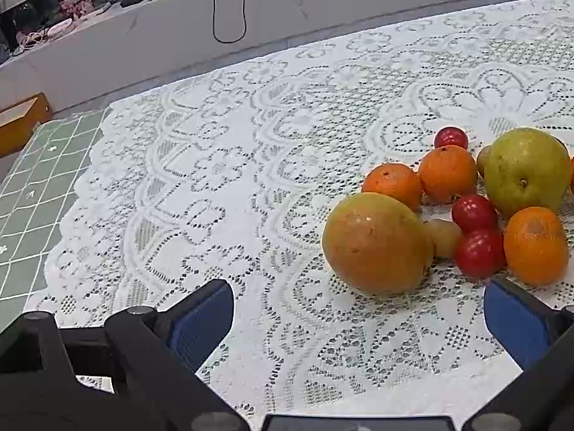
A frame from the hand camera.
<question>If this photo were printed mirror-reversed across a two-page spread, which page would the mango be on, right or left?
1. right 2. left</question>
<answer>2</answer>
<question>Which side of the green pear, left or right in the camera view, faces away from the mango?
1. left 2. right</question>
<answer>2</answer>
<question>A curtain is raised over the photo from its bottom edge. Which of the mango or the green pear gets covered first?
1. the green pear 2. the mango</question>
<answer>2</answer>
